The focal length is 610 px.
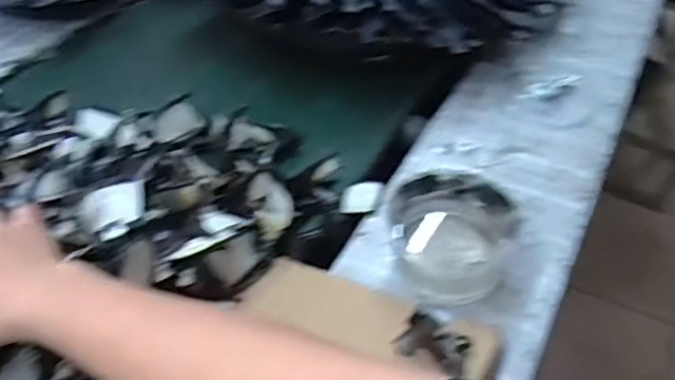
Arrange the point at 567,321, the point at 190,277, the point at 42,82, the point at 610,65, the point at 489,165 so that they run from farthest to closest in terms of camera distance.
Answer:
1. the point at 567,321
2. the point at 42,82
3. the point at 610,65
4. the point at 489,165
5. the point at 190,277

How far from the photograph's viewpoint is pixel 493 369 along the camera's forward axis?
0.487m

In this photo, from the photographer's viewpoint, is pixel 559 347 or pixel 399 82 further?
pixel 559 347

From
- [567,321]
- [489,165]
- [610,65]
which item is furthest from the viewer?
[567,321]

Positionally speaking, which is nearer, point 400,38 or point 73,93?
point 400,38

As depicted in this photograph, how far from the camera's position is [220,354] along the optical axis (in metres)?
0.309

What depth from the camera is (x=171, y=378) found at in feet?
1.039

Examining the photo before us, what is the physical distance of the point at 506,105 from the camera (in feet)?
2.468

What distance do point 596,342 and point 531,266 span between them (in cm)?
97.2

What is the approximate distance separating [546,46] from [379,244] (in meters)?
0.442

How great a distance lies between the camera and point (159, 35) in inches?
40.64

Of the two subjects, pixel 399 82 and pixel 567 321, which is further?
pixel 567 321

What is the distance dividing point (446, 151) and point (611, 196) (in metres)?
1.435

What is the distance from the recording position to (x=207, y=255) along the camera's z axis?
52.8 centimetres

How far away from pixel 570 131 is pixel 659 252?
131.2 centimetres

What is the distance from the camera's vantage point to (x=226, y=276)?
21.60 inches

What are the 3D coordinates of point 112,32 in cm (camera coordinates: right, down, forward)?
(-37.1, -26.0, 101.3)

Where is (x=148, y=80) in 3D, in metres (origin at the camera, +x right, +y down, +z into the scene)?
(-0.322, -0.186, 1.045)

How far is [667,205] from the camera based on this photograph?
71.60 inches

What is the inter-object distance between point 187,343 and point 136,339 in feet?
0.102

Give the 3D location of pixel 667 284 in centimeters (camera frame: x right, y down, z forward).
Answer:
(95.5, 27.3, 177.9)

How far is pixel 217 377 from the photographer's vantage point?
12.05 inches

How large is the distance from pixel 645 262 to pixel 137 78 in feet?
5.044
